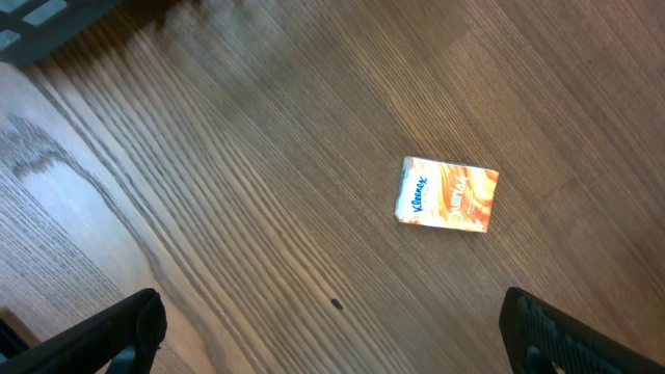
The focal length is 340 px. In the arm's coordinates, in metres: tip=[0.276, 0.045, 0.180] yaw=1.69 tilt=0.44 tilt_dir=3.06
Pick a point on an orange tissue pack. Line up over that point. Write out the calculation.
Orange tissue pack: pixel (447, 190)
Where the gripper would land: (309, 221)
Offset right in the image ≈ 0.106 m
Offset up in the image ≈ 0.028 m
Image right, in the arm's axes = (cos(yaw), sin(yaw)) = (cos(1.69), sin(1.69)) = (-0.119, 0.993)
Image up, in the arm's axes = (-sin(yaw), cos(yaw)) = (-0.993, -0.119)
Move = offset right × image right + offset up × image up = 0.106 × (-0.119, 0.993) + 0.028 × (-0.993, -0.119) = (-0.040, 0.102) m
Target = tip + move = (0.276, 0.045) + (-0.040, 0.102) = (0.236, 0.147) m
Length of the move = √((-0.040)² + 0.102²) = 0.110 m
Lined up before the move (within 0.02 m)? 0.110 ≥ 0.02, so no
